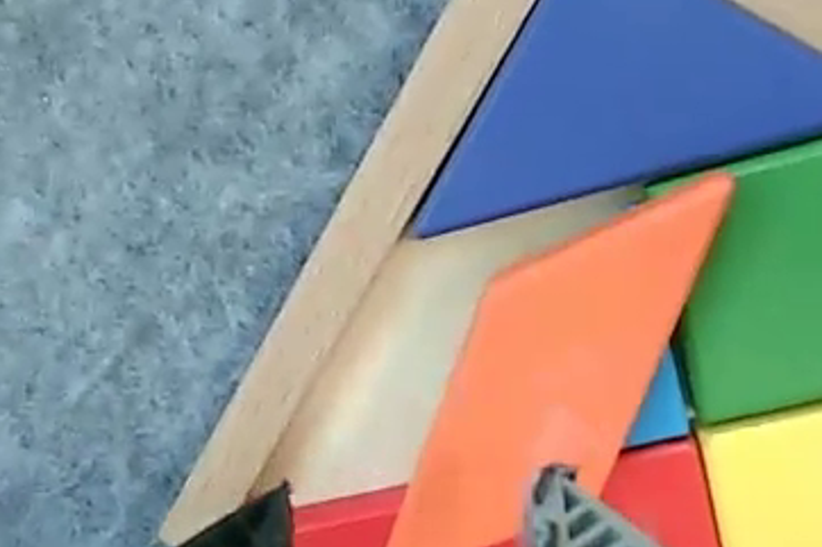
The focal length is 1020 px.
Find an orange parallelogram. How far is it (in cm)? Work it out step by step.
Position in the image: (555, 368)
Edge pixels: (465, 342), (636, 416)
Size in the image = √((636 - 465)² + (416 - 342)²) = 186 px
Actual size ≈ 2.6 cm
Distance from the camera = focal length × actual size / size in the image = 1020 × 2.6 / 186 = 14.3 cm
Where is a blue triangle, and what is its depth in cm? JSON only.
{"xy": [648, 62], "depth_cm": 13.7}
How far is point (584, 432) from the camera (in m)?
0.144
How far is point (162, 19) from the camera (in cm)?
15.3
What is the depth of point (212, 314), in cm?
16.4
